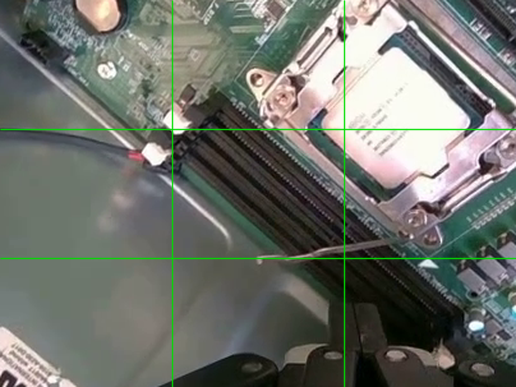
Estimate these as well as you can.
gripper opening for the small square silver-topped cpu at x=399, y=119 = 5 cm
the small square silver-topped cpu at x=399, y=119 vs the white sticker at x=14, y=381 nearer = The white sticker
